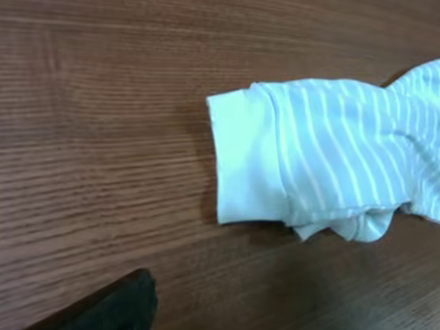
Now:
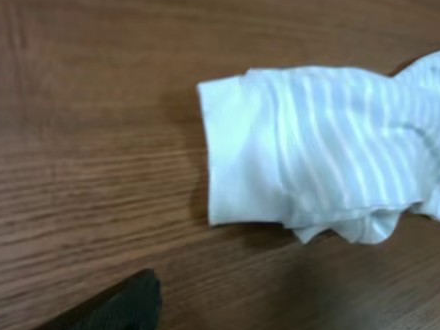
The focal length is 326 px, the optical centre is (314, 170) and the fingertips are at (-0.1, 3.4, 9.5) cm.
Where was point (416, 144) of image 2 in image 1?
[406, 149]
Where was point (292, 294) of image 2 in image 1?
[293, 287]
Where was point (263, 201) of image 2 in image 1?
[265, 202]
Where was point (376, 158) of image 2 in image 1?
[368, 162]
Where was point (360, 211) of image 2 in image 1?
[354, 210]
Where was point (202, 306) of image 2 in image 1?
[211, 297]
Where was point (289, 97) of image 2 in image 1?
[289, 108]
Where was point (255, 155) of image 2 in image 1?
[258, 160]
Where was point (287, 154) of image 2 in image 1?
[287, 159]
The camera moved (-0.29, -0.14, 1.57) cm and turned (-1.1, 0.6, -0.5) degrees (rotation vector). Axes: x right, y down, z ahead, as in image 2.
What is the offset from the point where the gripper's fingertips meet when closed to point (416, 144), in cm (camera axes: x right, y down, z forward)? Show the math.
In image 1: (406, 149)
Lens distortion: small, but the shift is too small to rely on once the turn is undone
Depth ≈ 18.0 cm
Right of the camera = (x - centre x) × depth / focal length = (416 - 314) × 18.0 / 326 = 5.6 cm
Down from the camera = (y - centre y) × depth / focal length = (144 - 170) × 18.0 / 326 = -1.4 cm
Offset = (right, down, depth) - fingertips = (5.6, -1.4, 18.0) - (-0.1, 3.4, 9.5) = (5.7, -4.8, 8.5) cm
Would the fingertips close on that exact spot? no
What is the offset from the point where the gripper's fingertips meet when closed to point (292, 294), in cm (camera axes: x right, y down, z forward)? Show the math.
In image 1: (293, 287)
Lens distortion: small
Without the rotation = (293, 287) rotated by (1.1, -0.6, 0.5) degrees = (289, 280)
Parallax in y = 280 - 294 = -14 px
Pixels from centre = 280 - 170 = 110 px
Depth = (focal length × move down - pixels from centre × move ahead) / parallax = (326 × (-0.14) - 110 × 1.57) / (-14) = (-45.64 - 172.7) / (-14) = -218.34 / (-14) = 15.6 cm
Right of the camera = (x - centre x) × depth / focal length = (292 - 314) × 15.6 / 326 = -1.1 cm
Down from the camera = (y - centre y) × depth / focal length = (294 - 170) × 15.6 / 326 = 5.9 cm
Offset = (right, down, depth) - fingertips = (-1.1, 5.9, 15.6) - (-0.1, 3.4, 9.5) = (-1.0, 2.5, 6.1) cm
Would the fingertips close on that exact spot? no
